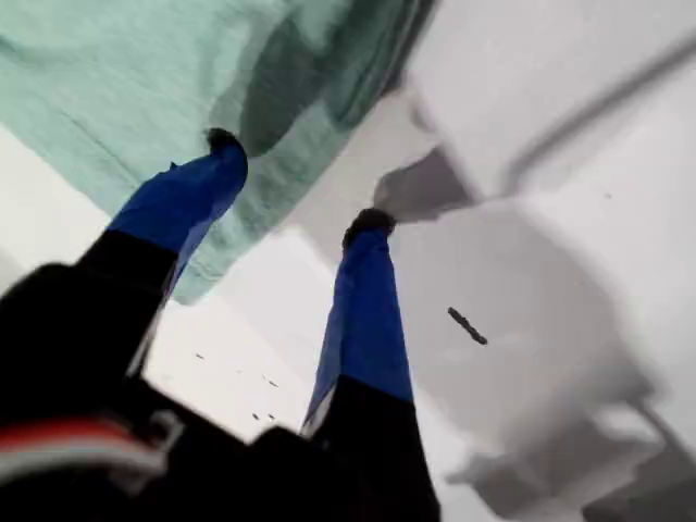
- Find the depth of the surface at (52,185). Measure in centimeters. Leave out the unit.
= 19.5
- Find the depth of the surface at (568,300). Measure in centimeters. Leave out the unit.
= 14.6
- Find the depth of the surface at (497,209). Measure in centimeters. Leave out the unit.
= 13.8
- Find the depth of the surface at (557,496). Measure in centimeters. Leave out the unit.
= 20.1
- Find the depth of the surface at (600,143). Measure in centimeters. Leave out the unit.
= 12.0
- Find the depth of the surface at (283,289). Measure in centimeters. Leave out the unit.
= 18.4
